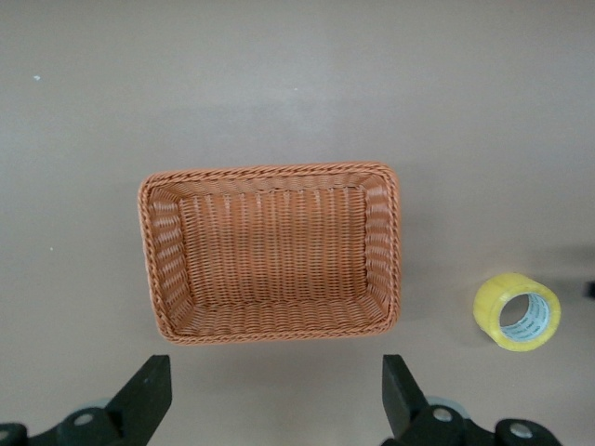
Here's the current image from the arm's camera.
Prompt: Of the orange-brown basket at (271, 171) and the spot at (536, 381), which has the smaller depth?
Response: orange-brown basket at (271, 171)

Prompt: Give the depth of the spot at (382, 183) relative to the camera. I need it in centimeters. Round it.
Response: 48

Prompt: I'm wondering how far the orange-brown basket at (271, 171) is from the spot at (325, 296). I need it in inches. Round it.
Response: 9

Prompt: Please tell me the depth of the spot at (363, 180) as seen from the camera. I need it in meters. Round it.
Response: 0.50

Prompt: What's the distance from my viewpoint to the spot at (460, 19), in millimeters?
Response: 489

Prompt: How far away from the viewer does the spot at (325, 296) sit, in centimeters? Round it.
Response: 56

